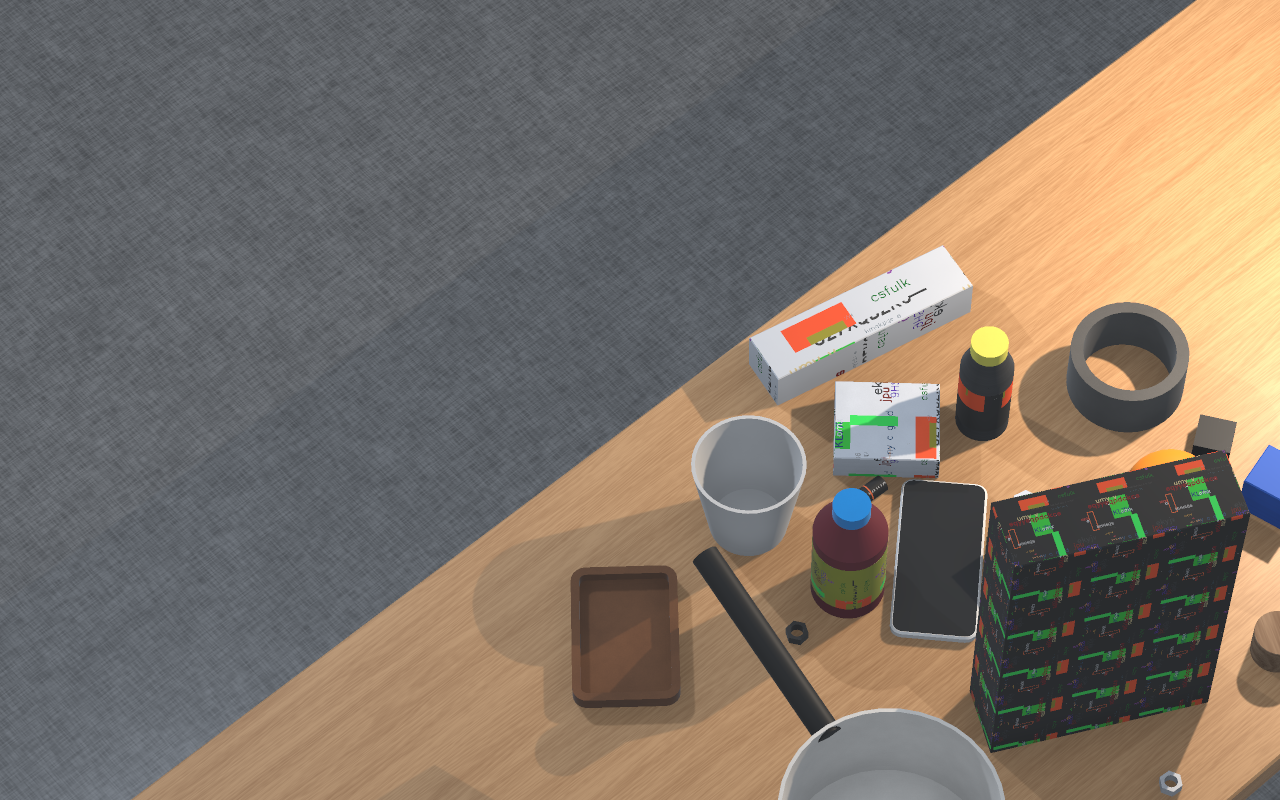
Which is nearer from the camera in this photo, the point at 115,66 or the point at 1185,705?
the point at 1185,705

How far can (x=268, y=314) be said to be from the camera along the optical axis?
170.41 inches

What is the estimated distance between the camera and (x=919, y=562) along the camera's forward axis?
3.08 metres

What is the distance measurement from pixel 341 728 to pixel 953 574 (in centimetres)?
50.1

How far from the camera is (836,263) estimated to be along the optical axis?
14.277 ft

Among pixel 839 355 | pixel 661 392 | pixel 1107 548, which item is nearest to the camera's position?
pixel 1107 548

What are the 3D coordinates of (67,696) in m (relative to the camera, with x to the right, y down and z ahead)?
(-0.606, 0.314, 4.071)

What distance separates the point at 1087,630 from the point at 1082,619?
20 mm

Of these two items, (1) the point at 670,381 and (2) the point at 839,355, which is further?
(1) the point at 670,381

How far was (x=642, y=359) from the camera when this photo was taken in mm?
4287

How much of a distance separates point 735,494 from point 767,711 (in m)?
0.20

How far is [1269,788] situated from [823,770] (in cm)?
116.3

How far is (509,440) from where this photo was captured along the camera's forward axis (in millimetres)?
4233

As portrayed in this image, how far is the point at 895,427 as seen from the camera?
3.12 metres

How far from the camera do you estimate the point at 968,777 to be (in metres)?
2.93

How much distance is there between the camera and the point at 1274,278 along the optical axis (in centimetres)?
322.7

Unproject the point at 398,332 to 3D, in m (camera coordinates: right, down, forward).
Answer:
(-0.271, -0.076, 4.312)

